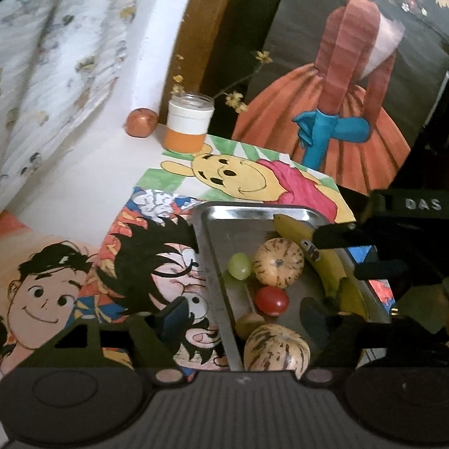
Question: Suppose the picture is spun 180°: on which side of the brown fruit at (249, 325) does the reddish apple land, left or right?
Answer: right

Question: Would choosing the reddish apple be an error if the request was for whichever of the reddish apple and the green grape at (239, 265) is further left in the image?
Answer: no

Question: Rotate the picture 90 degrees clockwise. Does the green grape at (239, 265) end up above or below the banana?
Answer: above

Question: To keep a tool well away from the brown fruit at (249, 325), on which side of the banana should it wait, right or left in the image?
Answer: right

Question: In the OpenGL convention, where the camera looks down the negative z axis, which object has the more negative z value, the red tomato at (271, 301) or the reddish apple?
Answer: the reddish apple

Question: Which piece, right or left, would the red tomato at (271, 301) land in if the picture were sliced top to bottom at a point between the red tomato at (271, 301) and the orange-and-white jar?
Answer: right

